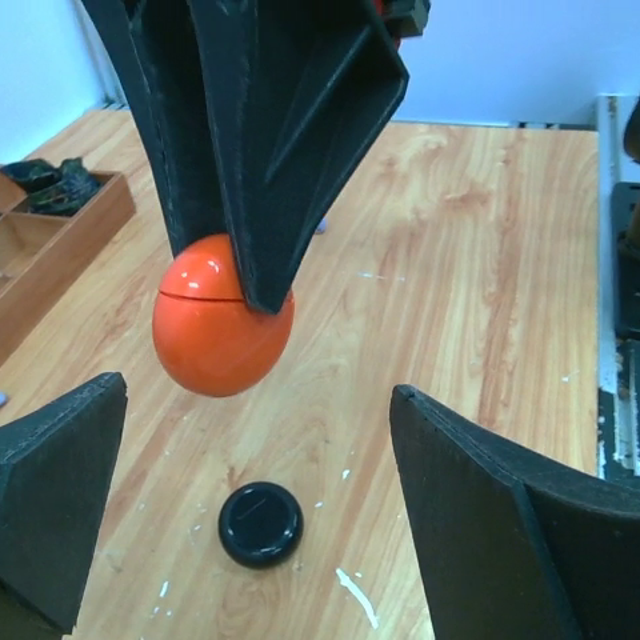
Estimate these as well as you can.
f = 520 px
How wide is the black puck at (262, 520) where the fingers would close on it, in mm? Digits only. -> 47
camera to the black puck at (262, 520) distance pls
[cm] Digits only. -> 29.1
